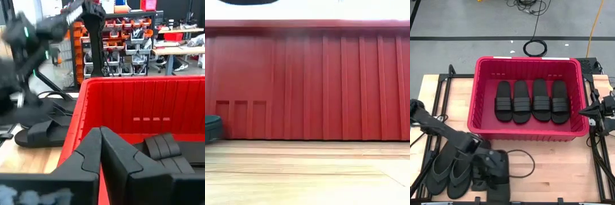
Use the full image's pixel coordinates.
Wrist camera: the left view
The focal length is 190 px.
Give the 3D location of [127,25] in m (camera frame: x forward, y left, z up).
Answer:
(2.257, -0.296, 0.918)

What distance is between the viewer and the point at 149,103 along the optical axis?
1.982 ft

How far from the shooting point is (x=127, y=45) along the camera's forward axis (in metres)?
2.354

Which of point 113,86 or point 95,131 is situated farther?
point 113,86

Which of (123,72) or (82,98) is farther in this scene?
(123,72)

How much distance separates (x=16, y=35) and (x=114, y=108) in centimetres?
36.2

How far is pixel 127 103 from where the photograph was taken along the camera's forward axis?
0.605 metres

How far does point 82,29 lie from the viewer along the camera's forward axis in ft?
8.311

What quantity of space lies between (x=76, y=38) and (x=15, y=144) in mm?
2295

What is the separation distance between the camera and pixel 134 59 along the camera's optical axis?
2410 mm

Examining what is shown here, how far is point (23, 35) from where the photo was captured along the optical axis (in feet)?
1.334

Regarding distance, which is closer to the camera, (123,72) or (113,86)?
(113,86)

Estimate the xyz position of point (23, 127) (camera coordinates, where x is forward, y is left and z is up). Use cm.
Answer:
(69.2, 31.0, -9.8)

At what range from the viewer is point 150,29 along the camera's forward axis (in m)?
2.266

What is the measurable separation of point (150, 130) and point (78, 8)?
0.463 m

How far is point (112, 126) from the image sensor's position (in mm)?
642

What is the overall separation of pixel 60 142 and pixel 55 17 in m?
0.370
